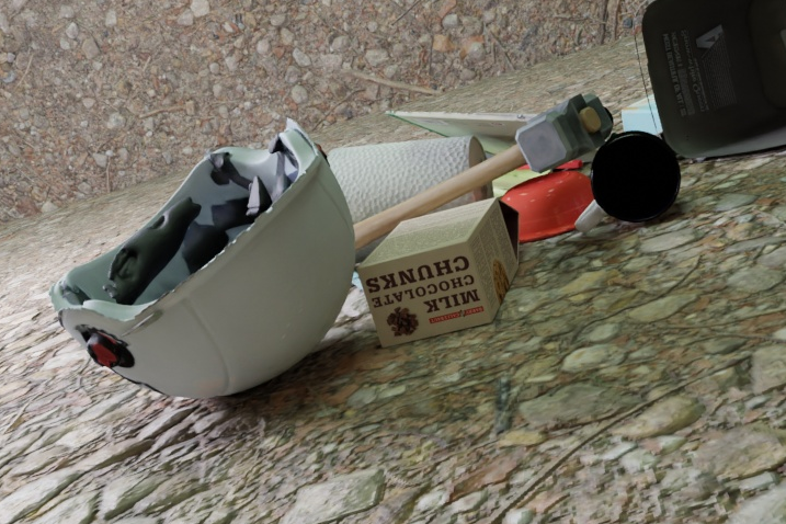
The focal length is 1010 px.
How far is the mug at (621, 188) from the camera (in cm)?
97.7
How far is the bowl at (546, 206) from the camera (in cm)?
105.5
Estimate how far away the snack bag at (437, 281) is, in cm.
89.6
